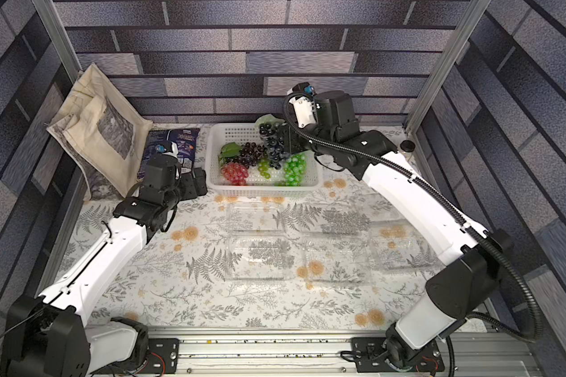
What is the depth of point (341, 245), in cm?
93.4
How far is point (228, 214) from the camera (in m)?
0.988
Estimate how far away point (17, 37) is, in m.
0.809
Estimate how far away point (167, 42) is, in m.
1.016
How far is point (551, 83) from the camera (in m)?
0.703
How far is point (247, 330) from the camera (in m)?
0.814
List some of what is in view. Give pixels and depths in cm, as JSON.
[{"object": "aluminium rail base", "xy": [301, 374], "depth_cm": 74.3}, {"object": "beige canvas tote bag", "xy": [104, 136], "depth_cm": 96.0}]
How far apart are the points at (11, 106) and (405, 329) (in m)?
1.003
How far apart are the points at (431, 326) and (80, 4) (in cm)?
112.3
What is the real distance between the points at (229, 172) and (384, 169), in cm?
57.4
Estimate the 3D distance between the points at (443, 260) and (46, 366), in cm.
55.2
